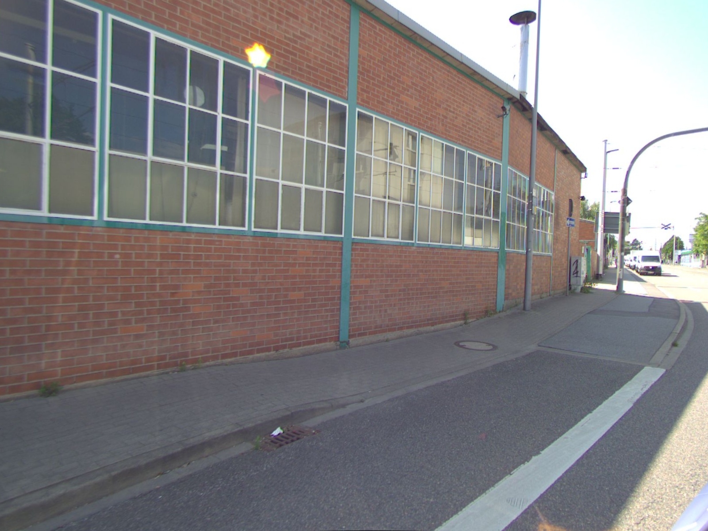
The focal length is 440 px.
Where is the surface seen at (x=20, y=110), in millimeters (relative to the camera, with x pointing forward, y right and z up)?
(4376, -3216, 1441)

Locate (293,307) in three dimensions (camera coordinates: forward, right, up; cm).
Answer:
(612, -84, -56)

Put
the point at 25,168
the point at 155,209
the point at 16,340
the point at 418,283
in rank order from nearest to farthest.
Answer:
the point at 16,340
the point at 25,168
the point at 155,209
the point at 418,283

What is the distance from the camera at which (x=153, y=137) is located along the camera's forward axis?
4701mm

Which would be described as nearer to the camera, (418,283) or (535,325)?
(418,283)

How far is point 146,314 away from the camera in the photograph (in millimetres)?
4755

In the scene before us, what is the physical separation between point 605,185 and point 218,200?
30053 millimetres

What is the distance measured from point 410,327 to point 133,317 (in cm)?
472

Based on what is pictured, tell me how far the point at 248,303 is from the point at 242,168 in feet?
5.50

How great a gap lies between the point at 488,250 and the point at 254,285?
6032 mm

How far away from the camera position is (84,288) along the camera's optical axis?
4359 millimetres

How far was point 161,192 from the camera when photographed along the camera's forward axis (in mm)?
5301

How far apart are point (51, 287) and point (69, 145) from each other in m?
1.52

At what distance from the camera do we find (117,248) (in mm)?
4552

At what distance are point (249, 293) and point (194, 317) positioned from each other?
2.39 feet

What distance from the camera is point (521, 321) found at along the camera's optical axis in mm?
9427

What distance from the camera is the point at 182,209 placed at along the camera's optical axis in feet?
17.9

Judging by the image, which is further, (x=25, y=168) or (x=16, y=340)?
(x=25, y=168)

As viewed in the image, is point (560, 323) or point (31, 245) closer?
point (31, 245)

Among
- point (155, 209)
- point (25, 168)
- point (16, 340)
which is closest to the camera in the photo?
point (16, 340)

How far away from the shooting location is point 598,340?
7.81 m

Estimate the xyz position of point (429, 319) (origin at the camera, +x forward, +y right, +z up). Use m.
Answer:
(8.35, 1.44, -1.00)

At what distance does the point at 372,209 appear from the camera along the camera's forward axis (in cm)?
752
